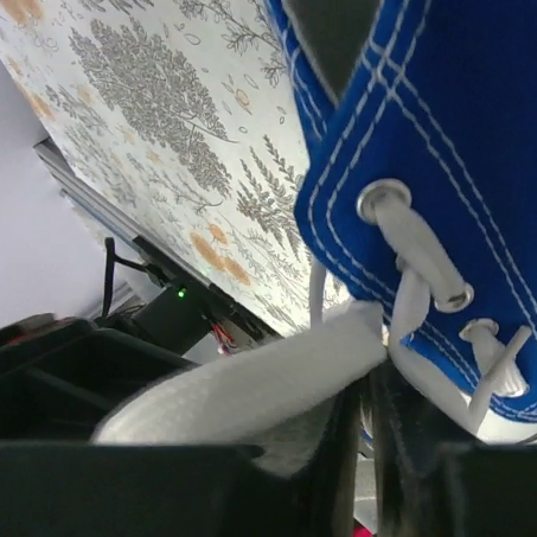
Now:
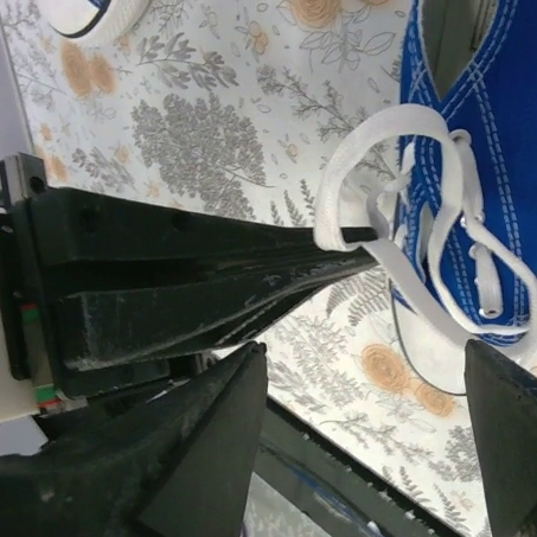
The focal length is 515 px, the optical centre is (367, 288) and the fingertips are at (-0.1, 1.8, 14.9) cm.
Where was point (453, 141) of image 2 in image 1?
[374, 207]
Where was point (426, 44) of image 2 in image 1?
[293, 3]
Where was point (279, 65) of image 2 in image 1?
out of view
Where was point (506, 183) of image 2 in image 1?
[504, 247]
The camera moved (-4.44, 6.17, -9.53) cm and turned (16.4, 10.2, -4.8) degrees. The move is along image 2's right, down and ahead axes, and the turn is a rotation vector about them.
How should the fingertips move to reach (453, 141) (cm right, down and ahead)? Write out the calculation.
Match in image 1: (374, 207)
Lens distortion: small
Corrected for the turn = (374, 207) rotated by (-16.4, -10.2, 4.8) degrees = (282, 353)
Shift in y = 353 - 141 = 212 px
Pixels from centre = 353 - 288 = 65 px
Depth = (focal length · move down - pixels from centre · move ahead) / shift = (515 · 6.17 - 65 · (-9.53)) / 212 = (3177.55 - (-619.45)) / 212 = 3797 / 212 = 17.9 cm
Right of the camera = (x - centre x) · depth / focal length = (453 - 367) · 17.9 / 515 = 3.0 cm
Down from the camera = (y - centre y) · depth / focal length = (141 - 288) · 17.9 / 515 = -5.1 cm
Offset = (right, down, depth) - fingertips = (3.0, -5.1, 17.9) - (-0.1, 1.8, 14.9) = (3.1, -6.9, 3.0) cm
Between the fingers? no
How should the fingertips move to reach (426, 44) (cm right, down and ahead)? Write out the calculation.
Match in image 1: (293, 3)
Lens distortion: small
Corrected for the turn = (293, 3) rotated by (-16.4, -10.2, 4.8) degrees = (226, 159)
Shift in x = 226 - 426 = -200 px
Pixels from centre = 226 - 367 = -141 px
Depth = (focal length · move right - pixels from centre · move ahead) / shift = (515 · (-4.44) - (-141) · (-9.53)) / (-200) = (-2286.6 - 1343.73) / (-200) = -3630.33 / (-200) = 18.2 cm
Right of the camera = (x - centre x) · depth / focal length = (426 - 367) · 18.2 / 515 = 2.1 cm
Down from the camera = (y - centre y) · depth / focal length = (44 - 288) · 18.2 / 515 = -8.6 cm
Offset = (right, down, depth) - fingertips = (2.1, -8.6, 18.2) - (-0.1, 1.8, 14.9) = (2.2, -10.4, 3.3) cm
Between the fingers? no
